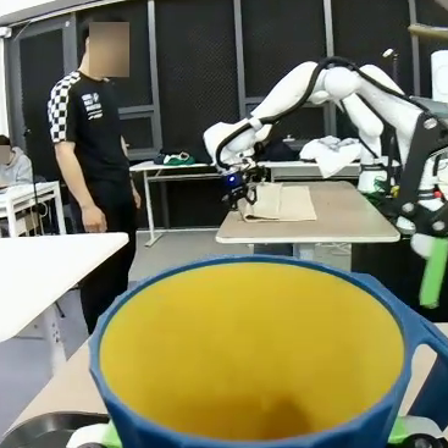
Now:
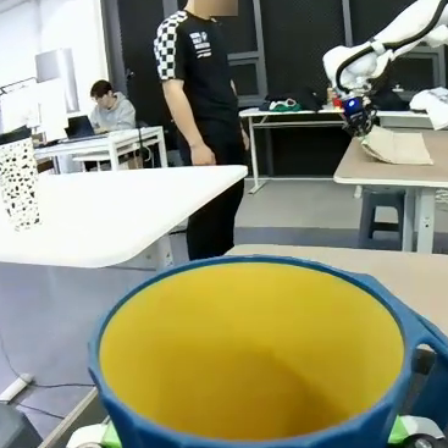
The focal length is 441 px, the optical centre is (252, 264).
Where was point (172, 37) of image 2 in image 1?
[64, 99]
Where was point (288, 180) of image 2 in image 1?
[184, 231]
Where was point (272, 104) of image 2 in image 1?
[167, 158]
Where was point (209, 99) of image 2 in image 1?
[99, 160]
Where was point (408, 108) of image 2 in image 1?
[298, 157]
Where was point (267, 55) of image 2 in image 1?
[163, 108]
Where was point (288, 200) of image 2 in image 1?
[183, 253]
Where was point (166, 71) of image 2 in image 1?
[58, 133]
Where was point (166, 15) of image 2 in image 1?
[66, 67]
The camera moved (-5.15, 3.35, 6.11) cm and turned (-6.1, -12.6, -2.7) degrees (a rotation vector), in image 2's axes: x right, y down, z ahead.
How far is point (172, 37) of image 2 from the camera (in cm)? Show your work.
In image 1: (64, 99)
Lens distortion: too large to triangulate
Estimated depth: about 162.6 cm
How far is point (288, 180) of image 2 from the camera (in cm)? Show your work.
In image 1: (184, 231)
Lens distortion: small
Corrected for the turn = (184, 231) rotated by (6.1, 12.6, 2.7) degrees = (284, 183)
Parallax in x = 284 - 288 = -4 px, too small to triangulate
Estimated depth: about 430.3 cm
